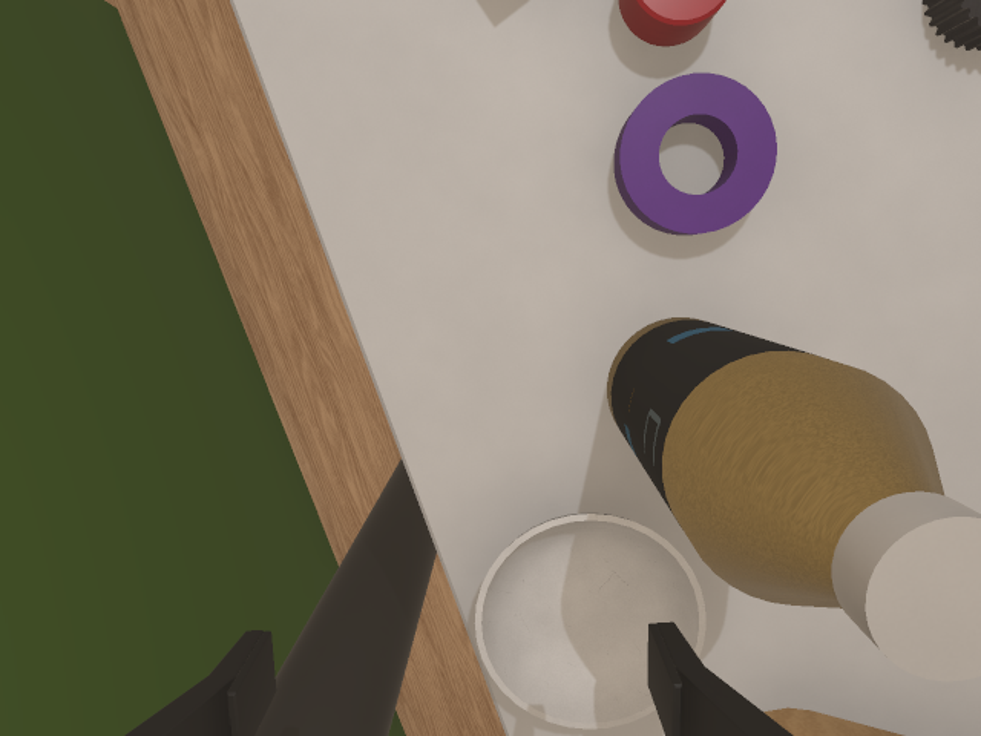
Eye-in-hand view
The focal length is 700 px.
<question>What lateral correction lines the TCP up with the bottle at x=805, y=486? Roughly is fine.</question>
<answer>7 cm right</answer>
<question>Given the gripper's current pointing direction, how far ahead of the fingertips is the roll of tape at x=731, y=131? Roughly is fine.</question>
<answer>15 cm</answer>
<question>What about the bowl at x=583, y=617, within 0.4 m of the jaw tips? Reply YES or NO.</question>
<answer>YES</answer>
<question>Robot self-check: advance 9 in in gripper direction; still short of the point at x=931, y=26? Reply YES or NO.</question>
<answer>NO</answer>
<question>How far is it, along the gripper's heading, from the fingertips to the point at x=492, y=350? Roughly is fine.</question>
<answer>17 cm</answer>
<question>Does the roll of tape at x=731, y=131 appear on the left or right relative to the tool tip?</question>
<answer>right</answer>
